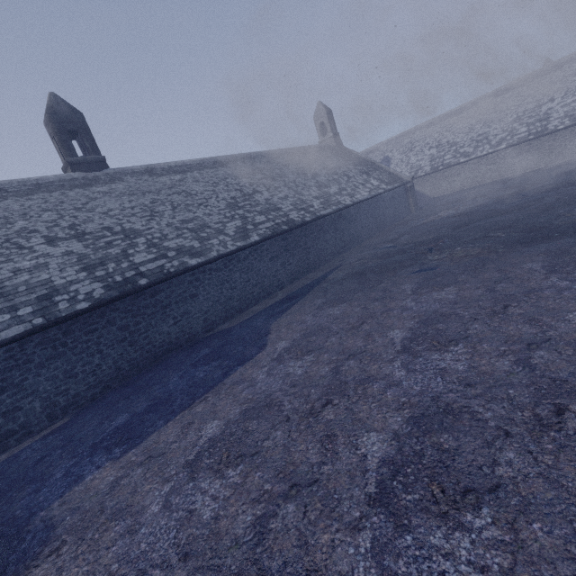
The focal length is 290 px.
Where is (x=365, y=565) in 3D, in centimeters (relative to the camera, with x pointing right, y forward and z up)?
(78, 290, -279)

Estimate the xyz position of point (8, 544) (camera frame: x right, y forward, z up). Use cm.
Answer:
(-439, 453, -403)

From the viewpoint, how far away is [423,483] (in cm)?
347

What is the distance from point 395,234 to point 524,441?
1769 cm

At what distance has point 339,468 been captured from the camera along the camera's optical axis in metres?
4.04

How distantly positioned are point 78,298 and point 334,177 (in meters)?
19.5

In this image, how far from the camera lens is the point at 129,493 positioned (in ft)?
16.2

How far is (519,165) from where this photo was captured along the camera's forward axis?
92.9 ft

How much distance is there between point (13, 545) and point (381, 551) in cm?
588

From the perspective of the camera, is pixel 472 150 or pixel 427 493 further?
pixel 472 150

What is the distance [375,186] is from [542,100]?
66.2 feet

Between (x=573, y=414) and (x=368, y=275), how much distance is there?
9.10 m

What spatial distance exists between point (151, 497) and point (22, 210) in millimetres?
13395

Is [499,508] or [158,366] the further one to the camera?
[158,366]

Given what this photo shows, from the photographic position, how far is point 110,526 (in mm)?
4418

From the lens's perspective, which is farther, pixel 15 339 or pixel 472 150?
pixel 472 150

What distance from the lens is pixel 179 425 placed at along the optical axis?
6406 millimetres

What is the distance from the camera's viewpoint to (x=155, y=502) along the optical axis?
456 cm

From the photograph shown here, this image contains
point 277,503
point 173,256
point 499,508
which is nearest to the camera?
point 499,508

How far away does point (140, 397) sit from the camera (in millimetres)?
8469

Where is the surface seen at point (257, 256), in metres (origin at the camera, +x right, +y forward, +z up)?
(-1.51, 14.45, 1.56)

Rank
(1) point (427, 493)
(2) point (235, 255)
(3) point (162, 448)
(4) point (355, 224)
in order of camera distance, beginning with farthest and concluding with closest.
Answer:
1. (4) point (355, 224)
2. (2) point (235, 255)
3. (3) point (162, 448)
4. (1) point (427, 493)

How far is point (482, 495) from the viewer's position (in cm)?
314
